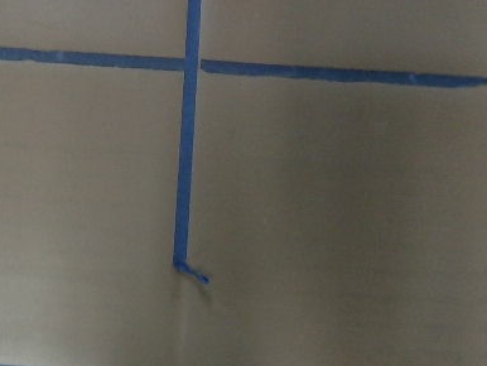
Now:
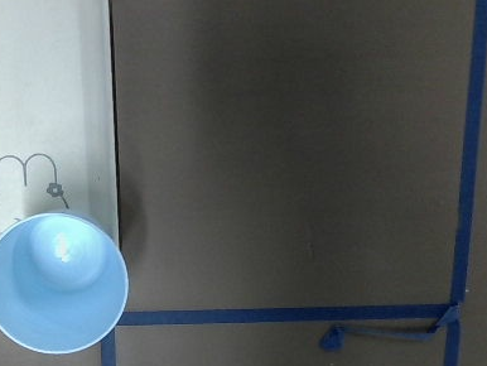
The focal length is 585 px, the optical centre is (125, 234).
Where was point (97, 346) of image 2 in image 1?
out of view
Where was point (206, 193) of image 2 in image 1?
out of view
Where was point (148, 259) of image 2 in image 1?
out of view
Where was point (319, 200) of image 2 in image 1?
out of view
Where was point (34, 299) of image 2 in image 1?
out of view
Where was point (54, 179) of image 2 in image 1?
out of view
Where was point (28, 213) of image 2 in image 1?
out of view
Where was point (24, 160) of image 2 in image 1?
out of view
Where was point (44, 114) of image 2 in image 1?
out of view
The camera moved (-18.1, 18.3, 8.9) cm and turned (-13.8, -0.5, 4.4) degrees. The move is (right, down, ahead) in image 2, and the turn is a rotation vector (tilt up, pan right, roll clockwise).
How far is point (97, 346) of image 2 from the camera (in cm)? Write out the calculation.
Same point in image 1: out of view, so can't triangulate
Depth by eye ≈ 40.6 cm
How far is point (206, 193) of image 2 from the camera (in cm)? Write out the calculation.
Same point in image 1: out of view, so can't triangulate
Depth by eye ≈ 38.5 cm
